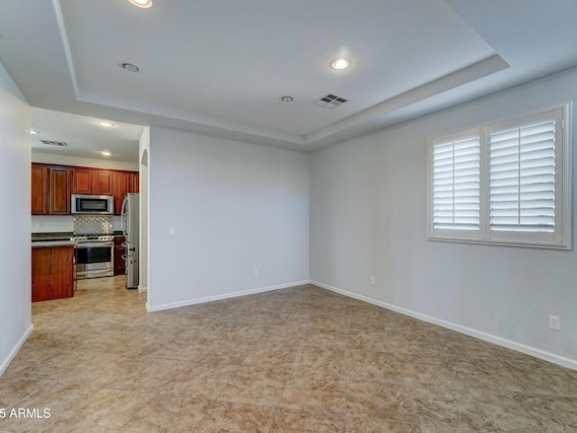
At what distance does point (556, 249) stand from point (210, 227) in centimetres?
422

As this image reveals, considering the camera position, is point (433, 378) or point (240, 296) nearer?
point (433, 378)

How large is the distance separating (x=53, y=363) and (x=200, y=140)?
317 cm

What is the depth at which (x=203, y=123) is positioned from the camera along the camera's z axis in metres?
4.03

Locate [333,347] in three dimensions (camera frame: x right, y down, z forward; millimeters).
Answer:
(461, 1334, 2891)

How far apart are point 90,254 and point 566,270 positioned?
7929 millimetres

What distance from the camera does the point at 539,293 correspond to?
2.56 m

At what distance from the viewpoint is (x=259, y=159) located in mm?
5063

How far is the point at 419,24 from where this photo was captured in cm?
207

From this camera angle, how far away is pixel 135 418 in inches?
76.4

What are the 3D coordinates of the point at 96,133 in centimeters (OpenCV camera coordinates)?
(-321, -140, 496)

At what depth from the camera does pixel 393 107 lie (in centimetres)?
338

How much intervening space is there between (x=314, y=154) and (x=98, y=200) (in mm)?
5189

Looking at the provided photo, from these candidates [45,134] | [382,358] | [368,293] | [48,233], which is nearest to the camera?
[382,358]

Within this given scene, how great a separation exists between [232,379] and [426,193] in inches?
118

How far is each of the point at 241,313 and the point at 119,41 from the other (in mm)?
3251

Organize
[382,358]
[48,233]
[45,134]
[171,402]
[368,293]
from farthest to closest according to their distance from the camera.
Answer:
1. [48,233]
2. [45,134]
3. [368,293]
4. [382,358]
5. [171,402]

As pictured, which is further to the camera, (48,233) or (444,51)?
(48,233)

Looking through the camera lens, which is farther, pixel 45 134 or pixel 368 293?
pixel 45 134

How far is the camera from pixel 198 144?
446cm

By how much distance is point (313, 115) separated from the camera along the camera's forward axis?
394 centimetres

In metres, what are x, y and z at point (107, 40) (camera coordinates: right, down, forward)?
(-1.44, -1.42, 2.36)

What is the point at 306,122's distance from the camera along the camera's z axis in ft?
13.9
